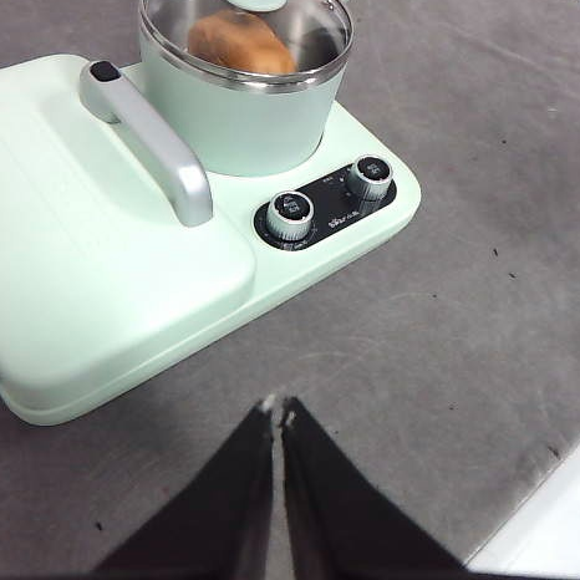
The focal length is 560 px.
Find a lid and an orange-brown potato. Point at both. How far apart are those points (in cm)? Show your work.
Lid: at (278, 37), depth ≈ 41.8 cm
Orange-brown potato: at (232, 39), depth ≈ 40.8 cm
Offset in the image plane ≈ 3.3 cm
Depth offset = 41.8 - 40.8 = 1.0 cm
Distance = √(offset in the image plane² + depth offset²) = √(3.3² + 1.0²) = 3.4 cm
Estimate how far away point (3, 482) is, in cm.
34.7
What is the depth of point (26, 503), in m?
0.342
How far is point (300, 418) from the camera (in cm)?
10.9
